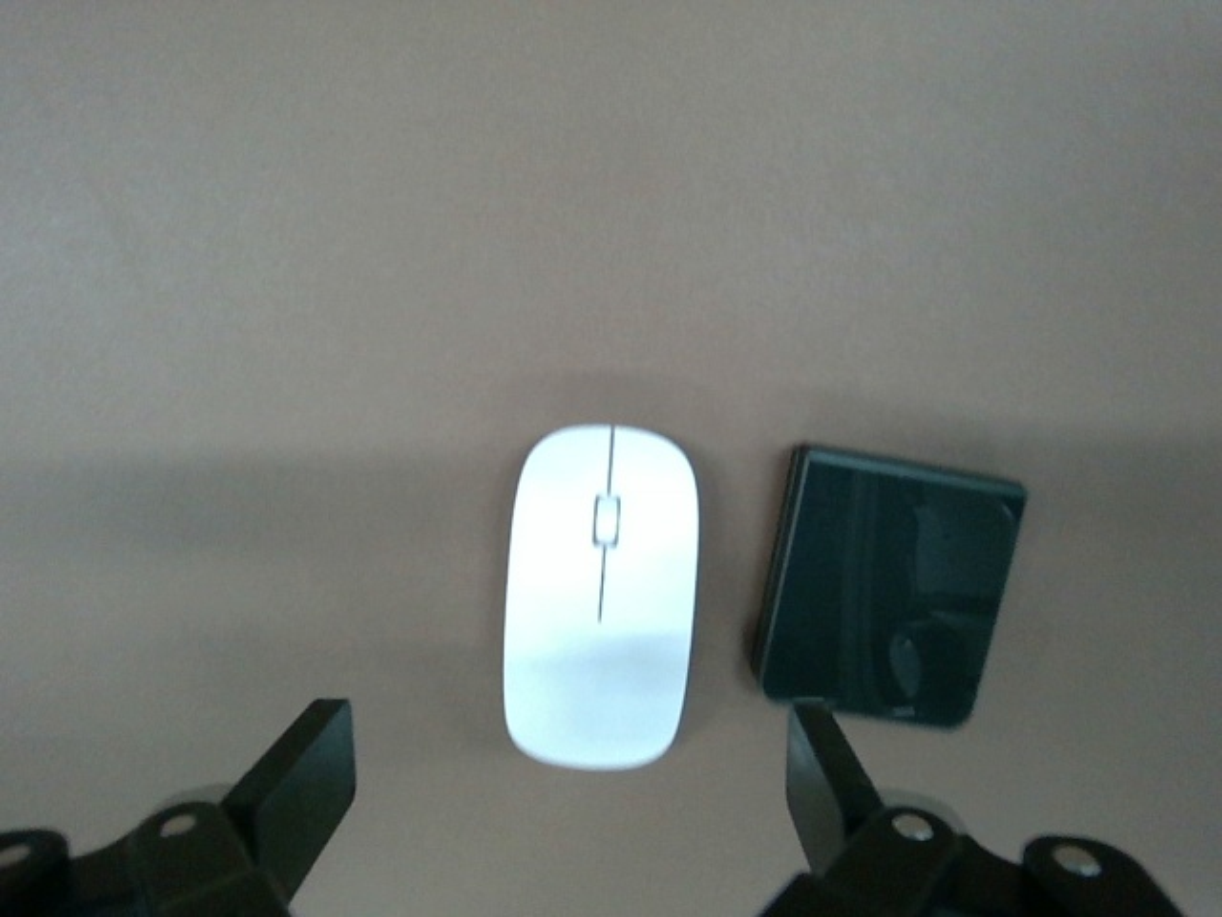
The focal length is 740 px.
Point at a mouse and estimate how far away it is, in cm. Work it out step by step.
Pixel: (604, 533)
Endpoints: (590, 769), (610, 424)
Size in the image = sqrt((610 - 590)^2 + (769 - 424)^2) = 346 px
Real size ≈ 10.6 cm
Distance from the camera = focal length * real size / size in the image = 740 * 10.6 / 346 = 22.7 cm
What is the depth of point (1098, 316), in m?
0.232
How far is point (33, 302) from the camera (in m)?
0.229
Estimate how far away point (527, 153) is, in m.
0.224
